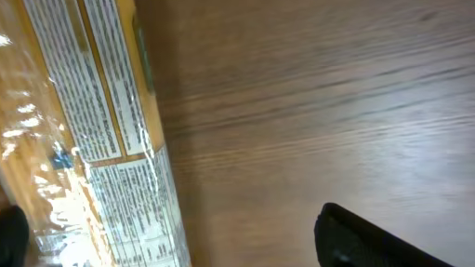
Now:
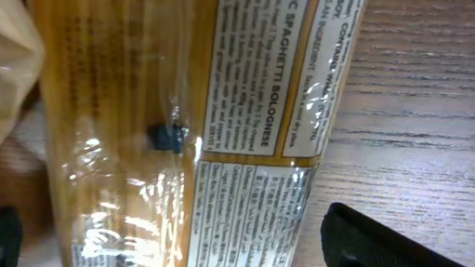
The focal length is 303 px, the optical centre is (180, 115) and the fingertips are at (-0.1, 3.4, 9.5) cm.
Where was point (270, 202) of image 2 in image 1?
[134, 183]
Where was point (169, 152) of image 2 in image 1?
[65, 168]
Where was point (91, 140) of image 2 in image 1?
[23, 172]
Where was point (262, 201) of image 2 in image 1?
[130, 183]
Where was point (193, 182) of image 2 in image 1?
[86, 182]
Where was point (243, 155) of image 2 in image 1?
[106, 160]
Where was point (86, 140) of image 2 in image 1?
[21, 172]
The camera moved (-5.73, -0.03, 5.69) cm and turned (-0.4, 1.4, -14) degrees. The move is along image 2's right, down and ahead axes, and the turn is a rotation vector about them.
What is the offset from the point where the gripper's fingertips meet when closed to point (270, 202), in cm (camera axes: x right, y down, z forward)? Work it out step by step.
Match in image 1: (134, 183)
Lens distortion: small
Corrected for the turn = (134, 183) rotated by (0.4, -1.4, 14) degrees = (112, 167)
Disparity in x = 112 - 270 = -158 px
Pixels from centre = 112 - 180 = -68 px
Depth = (focal length * move right - pixels from centre * move ahead) / disparity = (303 * (-5.73) - (-68) * 5.69) / (-158) = (-1736.19 - (-386.92)) / (-158) = -1349.27 / (-158) = 8.5 cm
Right of the camera = (x - centre x) * depth / focal length = (270 - 180) * 8.5 / 303 = 2.5 cm
Down from the camera = (y - centre y) * depth / focal length = (202 - 115) * 8.5 / 303 = 2.4 cm
From the fingertips = (right, down, depth) - fingertips = (2.5, 2.4, 8.5) - (-0.1, 3.4, 9.5) = (2.6, -1.0, -1.0) cm
Is that point where the fingertips would close? maybe
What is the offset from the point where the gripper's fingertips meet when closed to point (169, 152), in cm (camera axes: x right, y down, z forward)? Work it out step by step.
Match in image 1: (65, 168)
Lens distortion: small
Corrected for the turn = (65, 168) rotated by (0.4, -1.4, 14) degrees = (47, 136)
Disparity in x = 47 - 169 = -122 px
Pixels from centre = 47 - 180 = -133 px
Depth = (focal length * move right - pixels from centre * move ahead) / disparity = (303 * (-5.73) - (-133) * 5.69) / (-122) = (-1736.19 - (-756.77)) / (-122) = -979.42 / (-122) = 8.0 cm
Right of the camera = (x - centre x) * depth / focal length = (169 - 180) * 8.0 / 303 = -0.3 cm
Down from the camera = (y - centre y) * depth / focal length = (152 - 115) * 8.0 / 303 = 1.0 cm
From the fingertips = (right, down, depth) - fingertips = (-0.3, 1.0, 8.0) - (-0.1, 3.4, 9.5) = (-0.2, -2.4, -1.5) cm
Is that point where the fingertips would close? no
